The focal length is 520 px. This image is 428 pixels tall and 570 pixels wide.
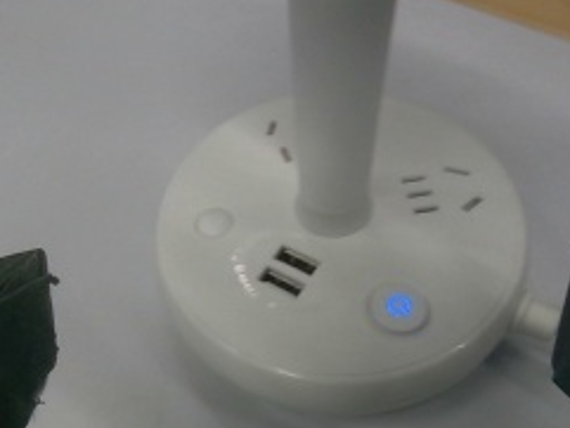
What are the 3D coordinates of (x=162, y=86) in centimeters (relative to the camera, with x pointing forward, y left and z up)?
(25.3, 6.1, 6.3)

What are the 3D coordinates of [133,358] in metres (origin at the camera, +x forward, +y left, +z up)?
(0.168, 0.051, -0.049)

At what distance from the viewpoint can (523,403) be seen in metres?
0.155

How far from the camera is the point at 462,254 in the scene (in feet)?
0.497

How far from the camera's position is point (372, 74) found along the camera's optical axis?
11.8 centimetres

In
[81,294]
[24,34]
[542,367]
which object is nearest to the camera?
[542,367]

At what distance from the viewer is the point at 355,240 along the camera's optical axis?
156 mm

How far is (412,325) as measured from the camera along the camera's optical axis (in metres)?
0.139

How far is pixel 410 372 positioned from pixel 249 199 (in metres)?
0.072

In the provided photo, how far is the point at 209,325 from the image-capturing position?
0.468ft

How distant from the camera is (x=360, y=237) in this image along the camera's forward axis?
0.156 m

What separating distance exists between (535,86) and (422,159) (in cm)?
10.0

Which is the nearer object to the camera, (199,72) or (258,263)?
(258,263)

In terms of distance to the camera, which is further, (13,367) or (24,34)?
(24,34)

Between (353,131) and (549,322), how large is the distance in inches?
3.12

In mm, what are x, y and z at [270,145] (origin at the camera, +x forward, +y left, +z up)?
(182, 5, 24)

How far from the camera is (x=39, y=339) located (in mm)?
77

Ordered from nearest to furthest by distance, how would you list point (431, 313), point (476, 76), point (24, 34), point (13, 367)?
1. point (13, 367)
2. point (431, 313)
3. point (476, 76)
4. point (24, 34)

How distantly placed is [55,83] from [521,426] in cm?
25.2

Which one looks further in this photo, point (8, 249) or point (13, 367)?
point (8, 249)

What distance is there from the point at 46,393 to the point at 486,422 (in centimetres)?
13.8

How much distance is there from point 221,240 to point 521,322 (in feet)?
0.297

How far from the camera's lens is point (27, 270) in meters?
0.078
